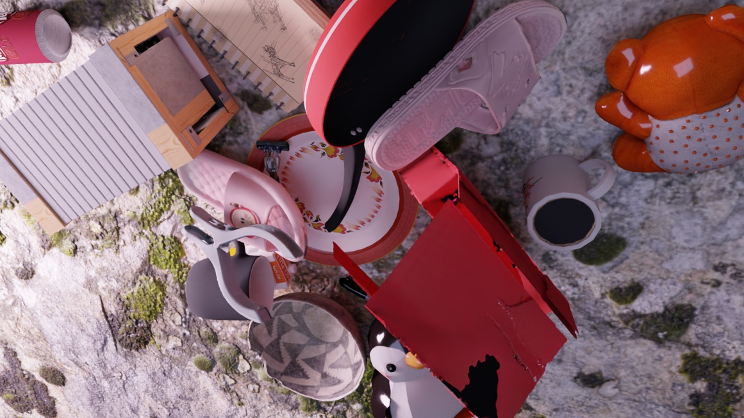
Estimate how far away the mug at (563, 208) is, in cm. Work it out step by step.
Opposite edges: (566, 155), (566, 250)
True span across the view ≈ 10.6 cm
Span in pixels = 250 − 155 = 95 px
Focal length ≈ 590 px
Distance = focal length × true span ÷ span in pixels = 590 × 10.6 ÷ 95 = 65.8 cm
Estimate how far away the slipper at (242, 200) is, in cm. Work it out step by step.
Opposite edges: (197, 155), (304, 253)
True span across the view ≈ 18.4 cm
Span in pixels = √((304 − 197)² + (253 − 155)²) = 145 px
Distance = focal length × true span ÷ span in pixels = 590 × 18.4 ÷ 145 = 74.9 cm
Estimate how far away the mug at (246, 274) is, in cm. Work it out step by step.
Opposite edges: (185, 283), (273, 283)
True span across the view ≈ 11.8 cm
Span in pixels = 273 − 185 = 88 px
Distance = focal length × true span ÷ span in pixels = 590 × 11.8 ÷ 88 = 79.1 cm
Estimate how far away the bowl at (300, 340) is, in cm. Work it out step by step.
Opposite edges: (250, 346), (365, 346)
True span across the view ≈ 16.8 cm
Span in pixels = 365 − 250 = 115 px
Distance = focal length × true span ÷ span in pixels = 590 × 16.8 ÷ 115 = 86.2 cm
